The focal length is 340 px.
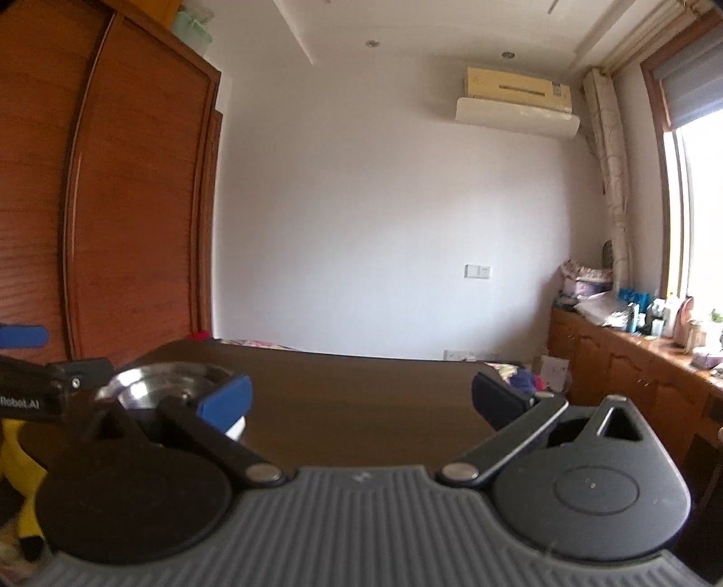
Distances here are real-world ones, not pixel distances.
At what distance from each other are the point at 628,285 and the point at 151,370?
7.312 ft

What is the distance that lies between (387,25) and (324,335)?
2186 millimetres

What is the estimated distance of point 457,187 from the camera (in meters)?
2.089

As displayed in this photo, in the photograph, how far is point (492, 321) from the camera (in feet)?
7.122

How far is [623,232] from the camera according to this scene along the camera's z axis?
1.583m

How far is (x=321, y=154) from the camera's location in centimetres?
218.1

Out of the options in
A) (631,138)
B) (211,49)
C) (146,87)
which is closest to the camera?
(146,87)

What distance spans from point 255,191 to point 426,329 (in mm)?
1570

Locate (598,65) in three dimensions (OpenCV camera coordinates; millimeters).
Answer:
(1561, -1578, 1429)

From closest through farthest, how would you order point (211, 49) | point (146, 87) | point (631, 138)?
point (146, 87)
point (631, 138)
point (211, 49)

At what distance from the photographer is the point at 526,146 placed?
1.974m

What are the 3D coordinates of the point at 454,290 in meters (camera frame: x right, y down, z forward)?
(0.583, -0.057, 2.182)

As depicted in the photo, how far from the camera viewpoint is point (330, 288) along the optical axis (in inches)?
90.50

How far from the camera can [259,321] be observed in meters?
2.410

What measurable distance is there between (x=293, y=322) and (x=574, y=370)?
1894mm

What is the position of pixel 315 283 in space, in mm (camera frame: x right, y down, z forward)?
(-358, -106, 2309)

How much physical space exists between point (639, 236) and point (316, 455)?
2.128 metres

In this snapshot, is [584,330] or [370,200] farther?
[370,200]

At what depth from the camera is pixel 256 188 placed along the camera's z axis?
2278mm

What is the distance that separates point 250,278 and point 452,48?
2.228 metres

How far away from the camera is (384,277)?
7.340 feet

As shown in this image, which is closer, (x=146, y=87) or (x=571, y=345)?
(x=146, y=87)
